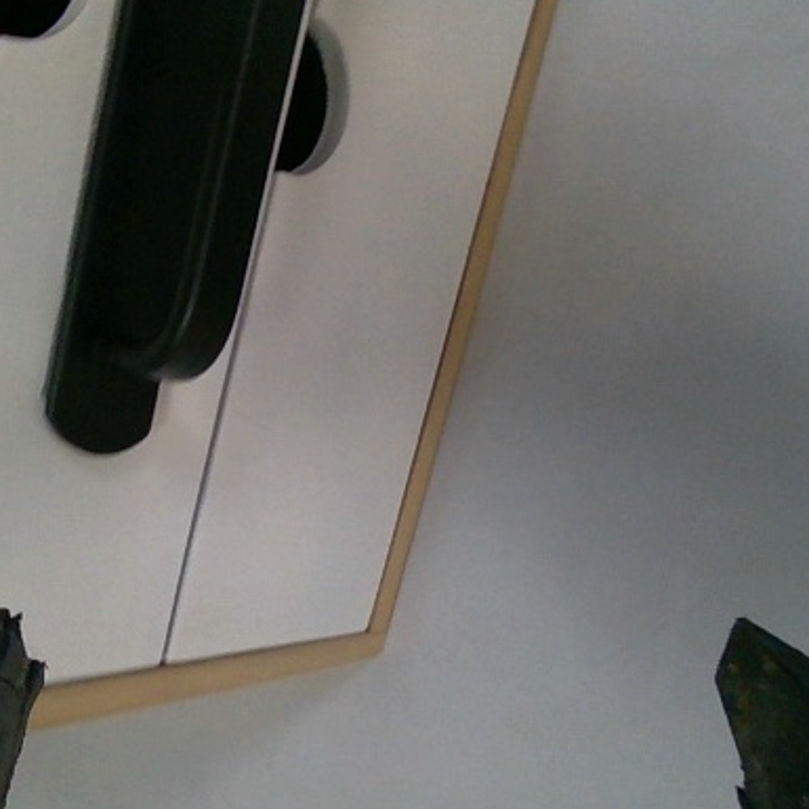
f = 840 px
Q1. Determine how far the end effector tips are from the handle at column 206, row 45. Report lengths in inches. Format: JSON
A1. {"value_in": 4.7}

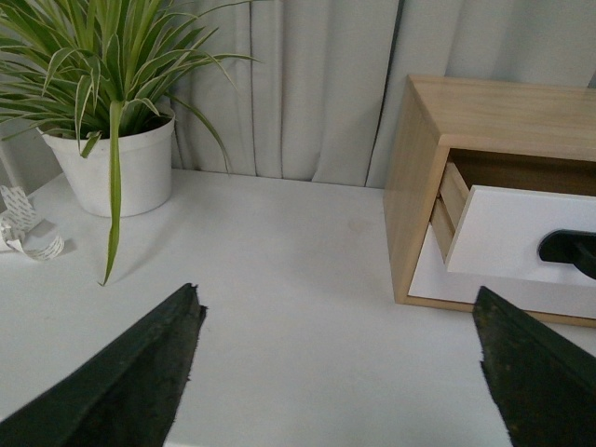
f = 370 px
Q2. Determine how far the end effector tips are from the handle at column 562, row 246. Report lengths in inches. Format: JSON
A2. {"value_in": 10.1}

